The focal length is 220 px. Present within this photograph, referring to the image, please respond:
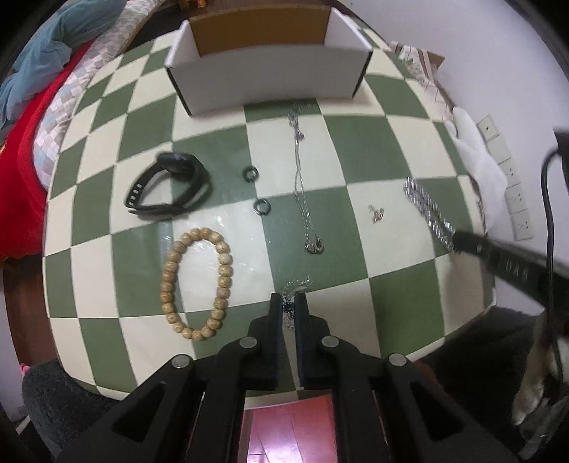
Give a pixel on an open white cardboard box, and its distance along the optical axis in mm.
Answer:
[267,68], 144 mm

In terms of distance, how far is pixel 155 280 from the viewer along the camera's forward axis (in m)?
0.16

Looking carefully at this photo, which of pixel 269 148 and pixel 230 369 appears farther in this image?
pixel 269 148

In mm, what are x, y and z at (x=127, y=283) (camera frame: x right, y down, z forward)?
(-143, 37, 155)

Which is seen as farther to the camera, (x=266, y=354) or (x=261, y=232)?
(x=261, y=232)

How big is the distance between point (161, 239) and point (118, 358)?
0.13 metres

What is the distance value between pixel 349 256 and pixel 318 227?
0.112ft

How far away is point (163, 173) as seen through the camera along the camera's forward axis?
172 millimetres

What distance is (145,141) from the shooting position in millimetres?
178

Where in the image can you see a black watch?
(171, 185)

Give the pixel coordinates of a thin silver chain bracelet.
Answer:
(297,285)

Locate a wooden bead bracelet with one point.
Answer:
(196, 285)

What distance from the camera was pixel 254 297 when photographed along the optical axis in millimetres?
161

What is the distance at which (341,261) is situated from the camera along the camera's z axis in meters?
0.17

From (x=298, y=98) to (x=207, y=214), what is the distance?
149 millimetres

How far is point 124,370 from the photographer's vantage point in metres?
0.14

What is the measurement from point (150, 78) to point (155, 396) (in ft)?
1.14

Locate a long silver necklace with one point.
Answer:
[299, 187]

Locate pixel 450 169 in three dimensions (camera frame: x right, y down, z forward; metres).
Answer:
(0.191, -0.084, 0.190)

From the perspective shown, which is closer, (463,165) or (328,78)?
(328,78)

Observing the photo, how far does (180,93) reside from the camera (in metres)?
0.15

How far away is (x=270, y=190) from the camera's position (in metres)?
0.17
